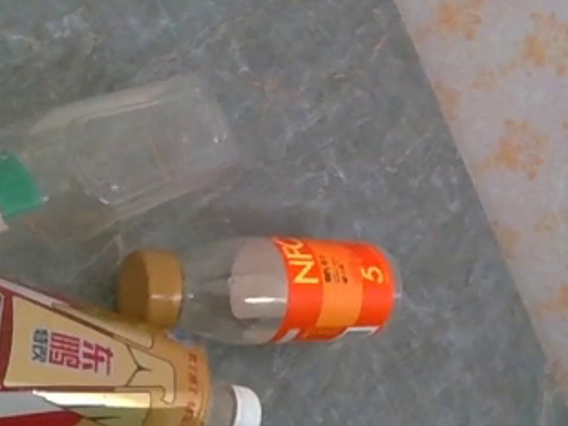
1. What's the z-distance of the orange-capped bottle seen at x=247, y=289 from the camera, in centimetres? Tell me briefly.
Approximately 36.5 cm.
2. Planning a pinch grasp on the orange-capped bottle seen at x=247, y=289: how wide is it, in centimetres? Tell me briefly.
5.4 cm or so.
